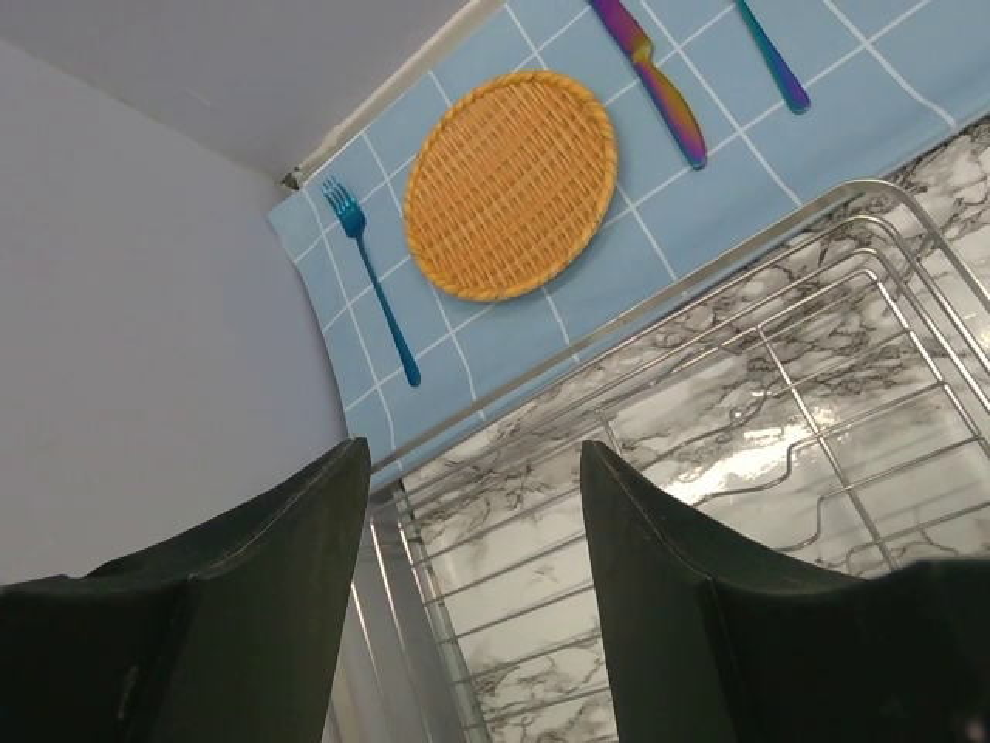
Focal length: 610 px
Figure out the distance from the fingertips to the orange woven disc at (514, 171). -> 36 cm
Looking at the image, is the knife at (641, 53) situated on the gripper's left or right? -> Right
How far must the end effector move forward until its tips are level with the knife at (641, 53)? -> 37 cm
